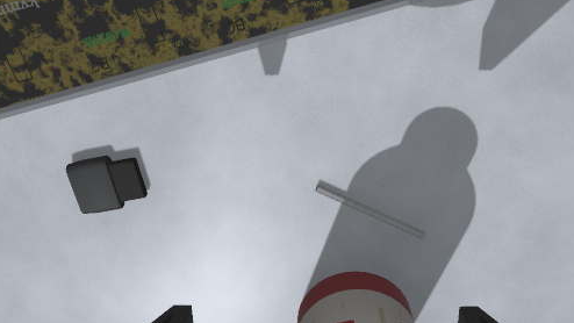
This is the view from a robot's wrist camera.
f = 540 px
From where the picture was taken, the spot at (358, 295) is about 23.3 cm away.
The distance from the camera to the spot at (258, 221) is 24.5 cm.
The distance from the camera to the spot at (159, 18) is 99.4 cm.
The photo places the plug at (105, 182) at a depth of 23.4 cm.
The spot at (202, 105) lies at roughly 22.8 cm from the camera.
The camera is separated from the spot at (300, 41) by 21.7 cm.
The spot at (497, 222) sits 24.0 cm from the camera.
